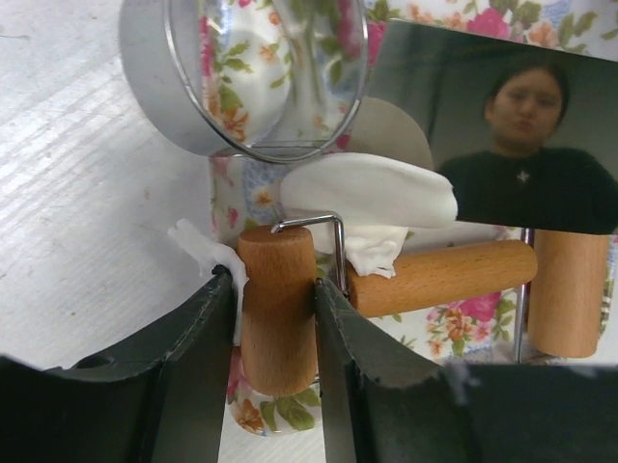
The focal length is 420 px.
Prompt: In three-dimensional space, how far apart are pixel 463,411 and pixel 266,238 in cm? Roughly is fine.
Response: ~11 cm.

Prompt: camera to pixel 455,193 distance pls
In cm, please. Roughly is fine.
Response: ~18 cm.

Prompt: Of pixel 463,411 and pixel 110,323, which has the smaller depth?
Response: Pixel 463,411.

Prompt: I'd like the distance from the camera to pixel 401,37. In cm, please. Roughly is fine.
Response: ~16 cm.

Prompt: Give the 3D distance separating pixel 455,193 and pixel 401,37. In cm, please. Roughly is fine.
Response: ~7 cm.

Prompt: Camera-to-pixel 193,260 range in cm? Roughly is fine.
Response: ~16 cm.

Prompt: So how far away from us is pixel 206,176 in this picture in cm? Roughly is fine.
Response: ~16 cm.

